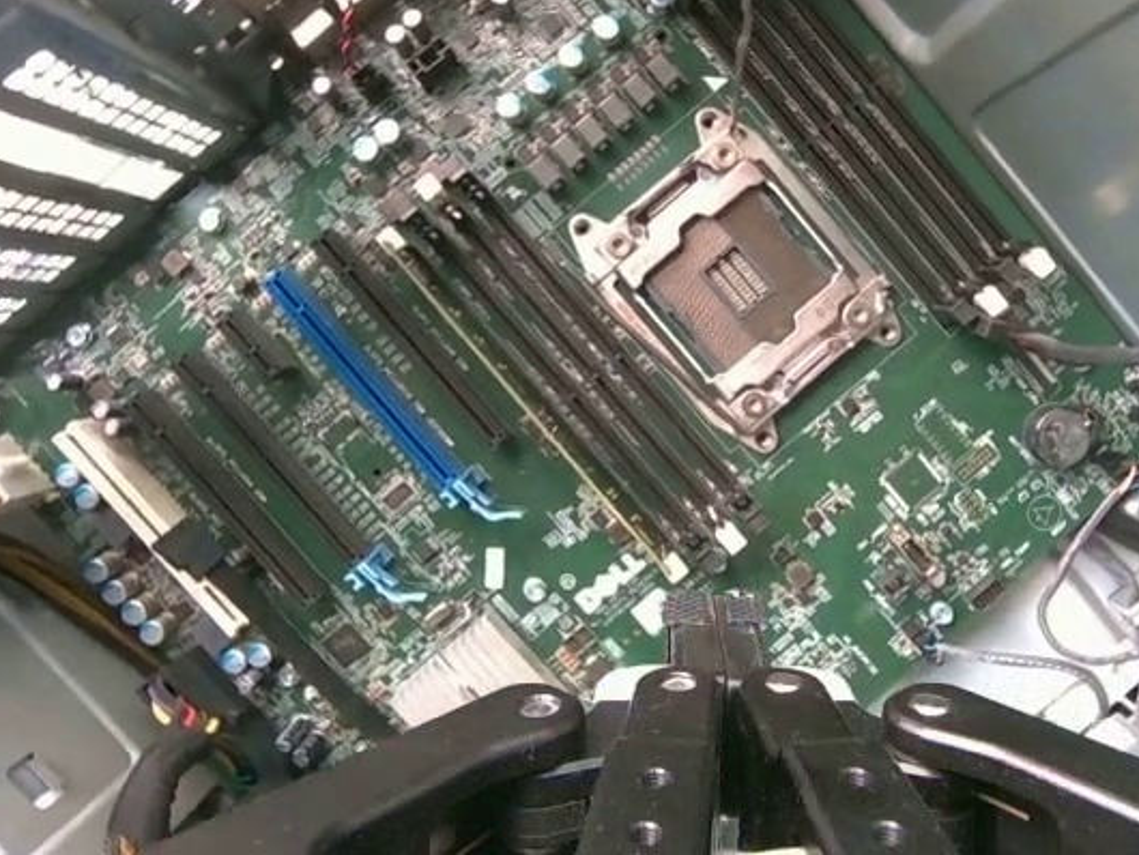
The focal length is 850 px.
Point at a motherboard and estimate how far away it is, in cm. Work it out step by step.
Position in the image: (637, 321)
Edge pixels: (250, 699), (922, 93)
Span in the image = sqrt((922 - 250)^2 + (699 - 93)^2) = 905 px
Actual span ≈ 30.7 cm
Distance from the camera = focal length * actual span / span in the image = 850 * 30.7 / 905 = 28.8 cm
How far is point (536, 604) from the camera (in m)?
0.288
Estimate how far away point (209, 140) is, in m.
0.266
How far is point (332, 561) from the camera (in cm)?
28.5
